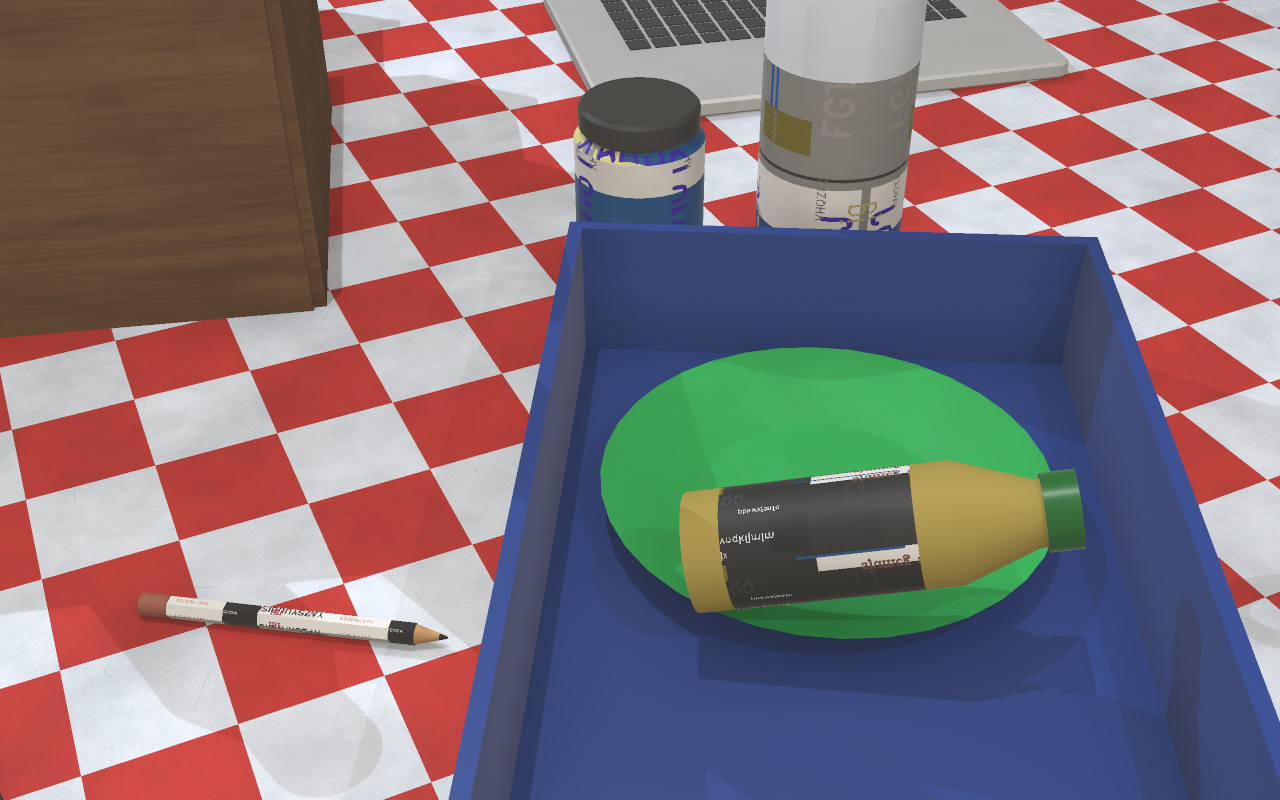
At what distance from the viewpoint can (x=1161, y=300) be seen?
0.80m

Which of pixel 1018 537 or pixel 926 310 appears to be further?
pixel 926 310

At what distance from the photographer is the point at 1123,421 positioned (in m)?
0.63

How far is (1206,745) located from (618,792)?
8.25 inches

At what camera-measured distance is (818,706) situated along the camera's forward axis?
1.847 ft

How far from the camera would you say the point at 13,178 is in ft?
2.38

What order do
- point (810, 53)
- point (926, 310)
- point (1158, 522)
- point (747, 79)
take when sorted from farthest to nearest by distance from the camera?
point (747, 79)
point (926, 310)
point (810, 53)
point (1158, 522)

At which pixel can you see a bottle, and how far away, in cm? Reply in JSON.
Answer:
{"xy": [869, 532], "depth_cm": 53.4}

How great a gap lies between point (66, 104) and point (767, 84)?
0.34 meters

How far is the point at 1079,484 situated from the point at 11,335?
21.85 inches

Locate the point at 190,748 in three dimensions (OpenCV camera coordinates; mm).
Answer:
(-171, 132, 551)

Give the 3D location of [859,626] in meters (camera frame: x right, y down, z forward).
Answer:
(0.087, 0.090, 0.574)

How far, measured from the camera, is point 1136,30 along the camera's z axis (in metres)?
1.11

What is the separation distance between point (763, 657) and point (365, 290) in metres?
0.35

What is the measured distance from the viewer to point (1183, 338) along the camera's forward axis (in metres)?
0.77

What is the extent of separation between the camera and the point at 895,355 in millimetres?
752

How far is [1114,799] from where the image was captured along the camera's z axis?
0.53 metres

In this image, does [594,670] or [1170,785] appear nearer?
[1170,785]
